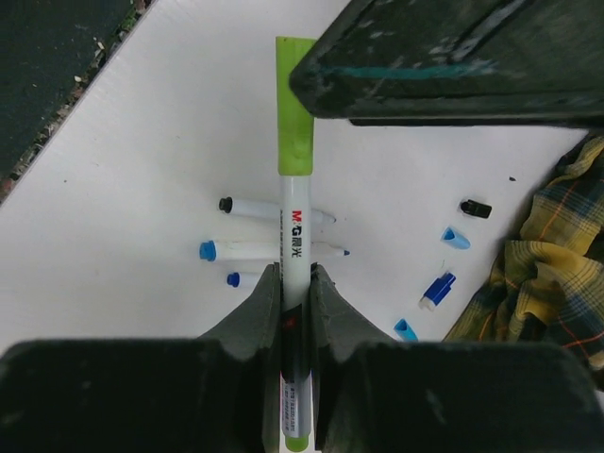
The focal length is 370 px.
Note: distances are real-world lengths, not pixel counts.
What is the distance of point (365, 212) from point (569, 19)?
0.701ft

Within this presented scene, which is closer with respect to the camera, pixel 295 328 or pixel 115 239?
pixel 295 328

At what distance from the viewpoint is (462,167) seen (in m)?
0.312

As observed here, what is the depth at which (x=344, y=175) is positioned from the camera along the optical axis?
253 millimetres

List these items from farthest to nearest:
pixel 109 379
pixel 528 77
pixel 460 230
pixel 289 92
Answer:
pixel 460 230 → pixel 289 92 → pixel 528 77 → pixel 109 379

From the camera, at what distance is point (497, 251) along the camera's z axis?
1.275 ft

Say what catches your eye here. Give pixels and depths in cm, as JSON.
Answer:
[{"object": "white pen", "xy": [295, 237], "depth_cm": 11.6}]

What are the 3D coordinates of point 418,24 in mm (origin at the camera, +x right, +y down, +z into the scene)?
(23, -40, 72)

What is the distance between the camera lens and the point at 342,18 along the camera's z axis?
0.256 ft

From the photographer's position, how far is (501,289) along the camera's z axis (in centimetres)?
38.2

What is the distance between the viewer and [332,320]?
0.088 metres

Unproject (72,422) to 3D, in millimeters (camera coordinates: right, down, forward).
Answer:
(-19, 16, 30)

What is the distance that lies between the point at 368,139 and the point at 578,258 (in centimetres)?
21.4

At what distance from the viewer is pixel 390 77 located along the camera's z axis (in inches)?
3.01

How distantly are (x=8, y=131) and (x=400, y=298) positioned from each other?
299 mm

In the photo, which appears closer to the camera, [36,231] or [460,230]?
[36,231]

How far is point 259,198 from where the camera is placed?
0.227 meters

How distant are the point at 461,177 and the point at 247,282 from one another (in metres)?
0.204
